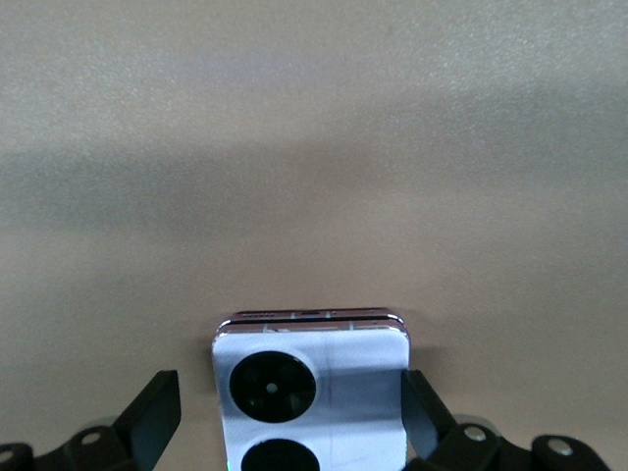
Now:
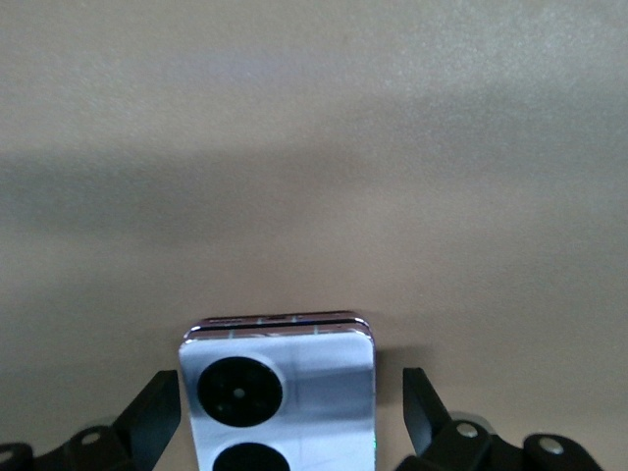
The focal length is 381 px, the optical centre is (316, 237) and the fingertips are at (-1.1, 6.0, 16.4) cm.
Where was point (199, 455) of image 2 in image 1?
[228, 450]
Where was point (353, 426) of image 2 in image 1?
[386, 424]
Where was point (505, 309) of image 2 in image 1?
[545, 311]
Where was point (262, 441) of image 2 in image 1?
[293, 437]
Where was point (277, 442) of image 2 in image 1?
[307, 438]
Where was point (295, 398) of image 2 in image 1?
[327, 395]
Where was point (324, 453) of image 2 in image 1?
[355, 452]
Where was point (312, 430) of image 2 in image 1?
[344, 427]
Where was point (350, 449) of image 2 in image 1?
[382, 449]
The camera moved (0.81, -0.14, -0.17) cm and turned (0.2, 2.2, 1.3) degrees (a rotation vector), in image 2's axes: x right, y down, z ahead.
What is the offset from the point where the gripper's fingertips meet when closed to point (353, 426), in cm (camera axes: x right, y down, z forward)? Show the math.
In image 1: (386, 424)
Lens distortion: small
Without the rotation = (386, 424) rotated by (-0.2, -2.2, -1.3) degrees = (375, 423)
Shift in x = 375 - 353 = 22 px
Pixels from centre = 375 - 316 = 59 px
Depth = (focal length * move right - pixels from centre * move ahead) / shift = (381 * 0.81 - 59 * (-0.17)) / 22 = (308.61 - (-10.03)) / 22 = 318.64 / 22 = 14.5 cm
Right of the camera = (x - centre x) * depth / focal length = (353 - 316) * 14.5 / 381 = 1.4 cm
Down from the camera = (y - centre y) * depth / focal length = (426 - 237) * 14.5 / 381 = 7.2 cm
Offset = (right, down, depth) - fingertips = (1.4, 7.2, 14.5) - (-1.1, 6.0, 16.4) = (2.5, 1.2, -1.9) cm
Would the fingertips close on that exact spot? maybe
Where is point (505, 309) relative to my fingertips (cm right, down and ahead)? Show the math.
In image 1: (545, 311)
Lens distortion: small
Without the rotation = (545, 311) rotated by (-0.2, -2.2, -1.3) degrees = (527, 306)
Shift in x = 527 - 505 = 22 px
Pixels from centre = 527 - 316 = 211 px
Depth = (focal length * move right - pixels from centre * move ahead) / shift = (381 * 0.81 - 211 * (-0.17)) / 22 = (308.61 - (-35.87)) / 22 = 344.48 / 22 = 15.7 cm
Right of the camera = (x - centre x) * depth / focal length = (505 - 316) * 15.7 / 381 = 7.8 cm
Down from the camera = (y - centre y) * depth / focal length = (309 - 237) * 15.7 / 381 = 3.0 cm
Offset = (right, down, depth) - fingertips = (7.8, 3.0, 15.7) - (-1.1, 6.0, 16.4) = (8.9, -3.0, -0.7) cm
Would the fingertips close on that exact spot? no
